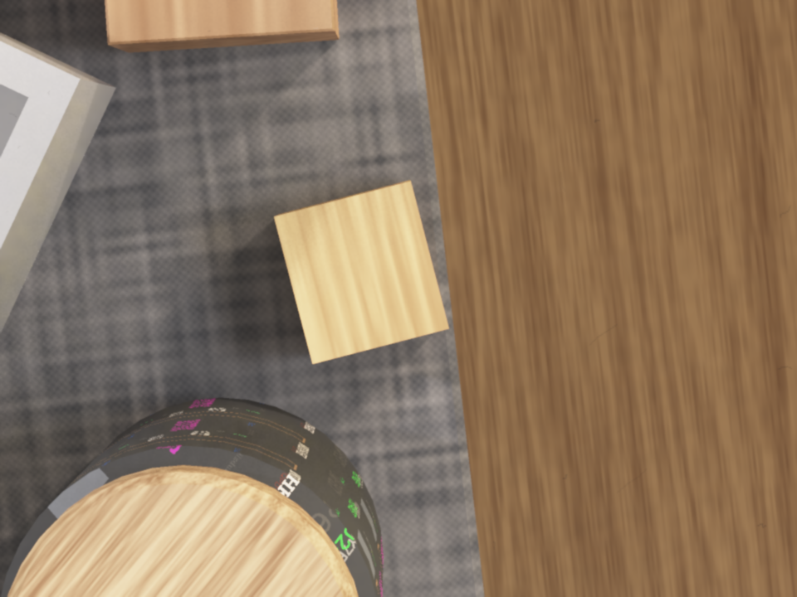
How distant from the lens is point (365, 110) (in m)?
0.657

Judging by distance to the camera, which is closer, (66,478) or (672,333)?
(66,478)

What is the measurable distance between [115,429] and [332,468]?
0.074 meters

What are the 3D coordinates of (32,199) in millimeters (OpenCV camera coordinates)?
(-77, -21, 599)

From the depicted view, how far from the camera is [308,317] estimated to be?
24.83 inches

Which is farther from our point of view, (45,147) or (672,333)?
(672,333)

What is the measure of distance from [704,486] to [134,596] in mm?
1079

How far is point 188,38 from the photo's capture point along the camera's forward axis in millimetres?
608

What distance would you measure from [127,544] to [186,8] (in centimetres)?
13.4

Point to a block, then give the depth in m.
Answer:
[361, 272], 0.630 m

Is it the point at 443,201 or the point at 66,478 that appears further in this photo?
the point at 443,201

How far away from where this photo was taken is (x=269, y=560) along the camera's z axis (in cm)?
52.7

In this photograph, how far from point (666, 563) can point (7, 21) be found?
98.2cm

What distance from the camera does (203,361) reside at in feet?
2.166

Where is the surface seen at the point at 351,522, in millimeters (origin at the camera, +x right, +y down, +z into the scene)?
(-9, 44, 564)

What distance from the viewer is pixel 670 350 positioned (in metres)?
1.579

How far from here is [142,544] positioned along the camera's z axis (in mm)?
527

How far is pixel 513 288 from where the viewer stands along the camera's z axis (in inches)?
62.11
